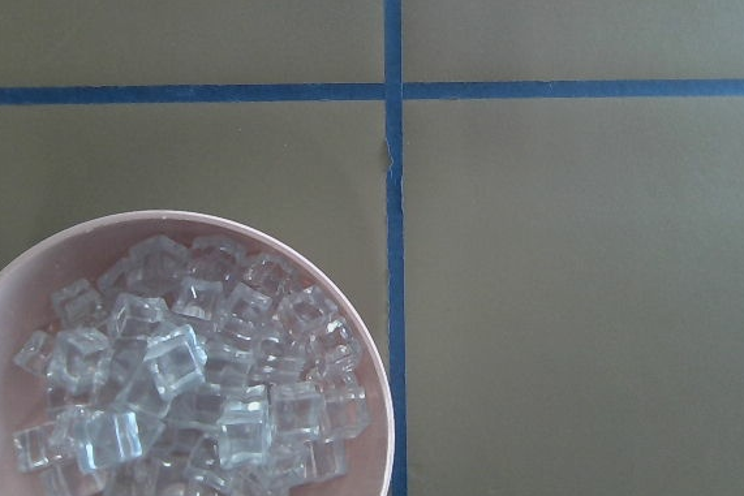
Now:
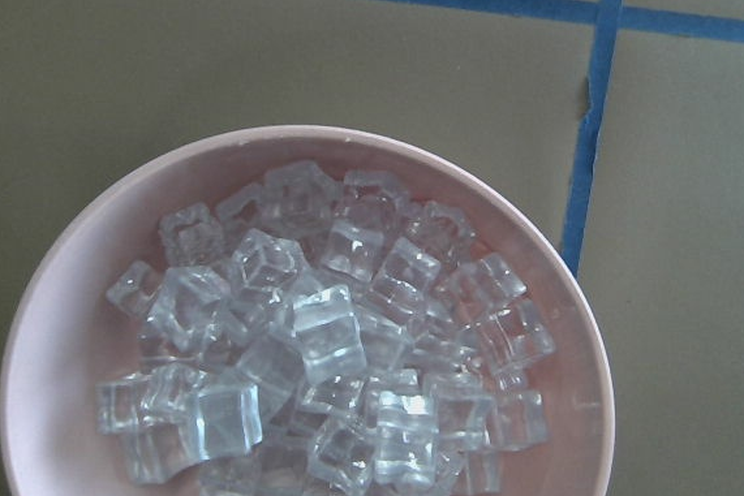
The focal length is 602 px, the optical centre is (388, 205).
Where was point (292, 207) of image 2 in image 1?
[151, 272]
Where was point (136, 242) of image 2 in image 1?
[32, 316]
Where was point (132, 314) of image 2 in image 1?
[36, 373]
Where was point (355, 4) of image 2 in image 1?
[197, 108]
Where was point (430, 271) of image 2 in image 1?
[266, 306]
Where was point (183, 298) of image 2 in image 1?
[71, 354]
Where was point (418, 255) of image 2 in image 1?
[254, 295]
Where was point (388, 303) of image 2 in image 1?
[236, 336]
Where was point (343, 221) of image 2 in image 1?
[190, 278]
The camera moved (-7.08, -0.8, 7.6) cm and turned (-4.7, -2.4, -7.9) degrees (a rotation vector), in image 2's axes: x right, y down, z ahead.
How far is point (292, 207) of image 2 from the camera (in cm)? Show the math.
Same point in image 1: (151, 272)
Lens distortion: small
Without the rotation = (151, 272) rotated by (4.7, 2.4, 7.9) degrees = (177, 191)
Disparity in x = 177 - 292 = -115 px
Pixels from centre = 177 - 388 = -211 px
Depth = (focal length * move right - pixels from centre * move ahead) / disparity = (602 * (-7.08) - (-211) * 7.6) / (-115) = (-4262.16 - (-1603.6)) / (-115) = -2658.56 / (-115) = 23.1 cm
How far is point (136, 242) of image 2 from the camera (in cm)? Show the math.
Same point in image 1: (32, 316)
Lens distortion: small
Without the rotation = (32, 316) rotated by (4.7, 2.4, 7.9) degrees = (60, 217)
Disparity in x = 60 - 136 = -76 px
Pixels from centre = 60 - 388 = -328 px
Depth = (focal length * move right - pixels from centre * move ahead) / disparity = (602 * (-7.08) - (-328) * 7.6) / (-76) = (-4262.16 - (-2492.8)) / (-76) = -1769.36 / (-76) = 23.3 cm
